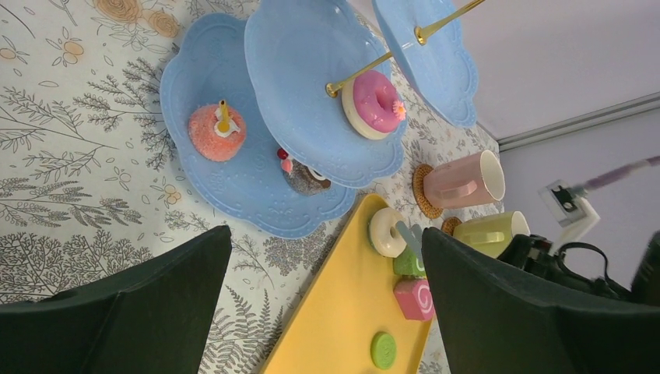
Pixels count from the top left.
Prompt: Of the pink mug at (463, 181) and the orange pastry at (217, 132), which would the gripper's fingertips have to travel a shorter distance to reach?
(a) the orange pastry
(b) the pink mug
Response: (a) the orange pastry

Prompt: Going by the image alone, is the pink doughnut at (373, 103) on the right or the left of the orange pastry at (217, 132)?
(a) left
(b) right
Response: (b) right

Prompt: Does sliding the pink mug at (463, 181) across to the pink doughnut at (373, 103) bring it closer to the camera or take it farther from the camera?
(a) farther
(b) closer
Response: (b) closer

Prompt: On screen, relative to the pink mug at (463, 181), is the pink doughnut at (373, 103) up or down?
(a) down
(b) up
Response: (b) up

